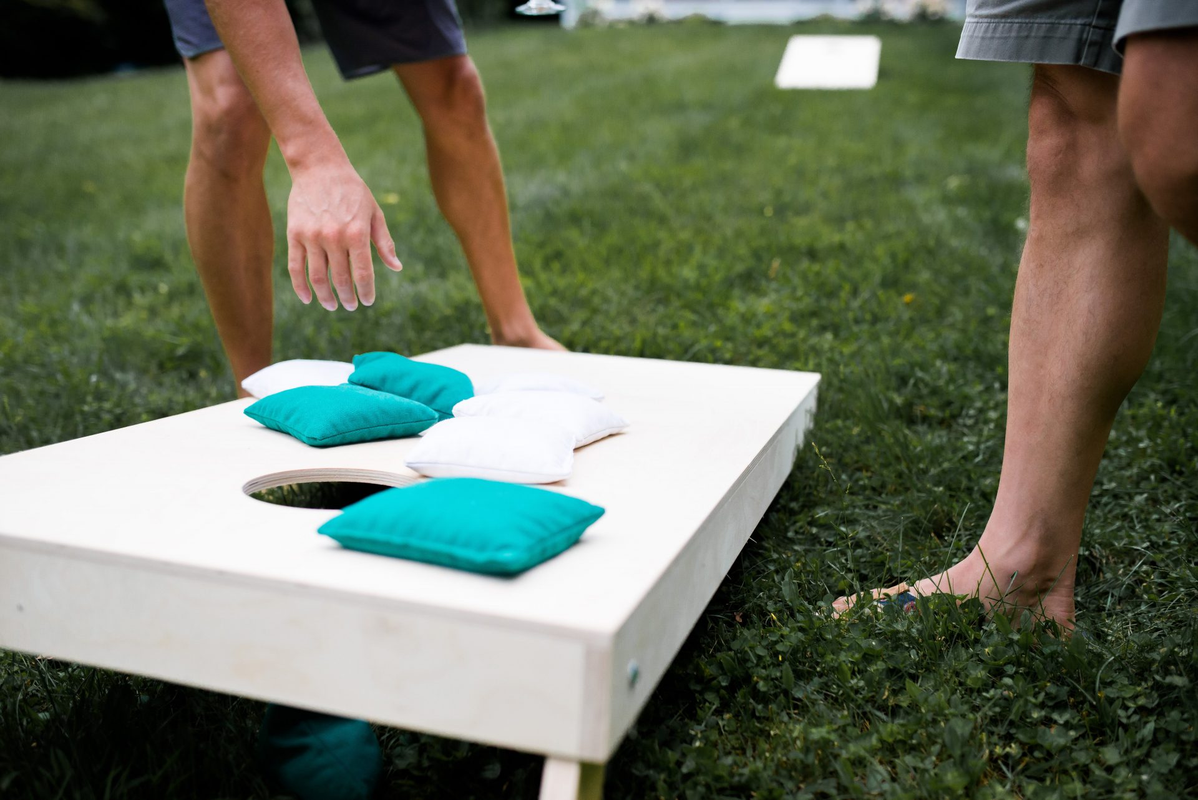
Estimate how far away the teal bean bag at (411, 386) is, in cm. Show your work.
Edge pixels: (353, 356), (464, 399)
Physical span ≈ 20.1 cm
Span in the image = √((464 - 353)² + (399 - 356)²) = 119 px
Focal length ≈ 990 px
Distance = focal length × physical span / span in the image = 990 × 20.1 / 119 = 167.2 cm
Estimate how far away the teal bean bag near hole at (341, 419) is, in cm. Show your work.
Edge pixels: (251, 418), (437, 412)
Physical span ≈ 28.0 cm
Span in the image = √((437 - 251)² + (418 - 412)²) = 186 px
Distance = focal length × physical span / span in the image = 990 × 28.0 / 186 = 149.0 cm
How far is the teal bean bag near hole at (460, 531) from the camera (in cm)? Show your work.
Edge pixels: (318, 531), (602, 508)
Physical span ≈ 30.0 cm
Span in the image = √((602 - 318)² + (531 - 508)²) = 285 px
Distance = focal length × physical span / span in the image = 990 × 30.0 / 285 = 104.2 cm
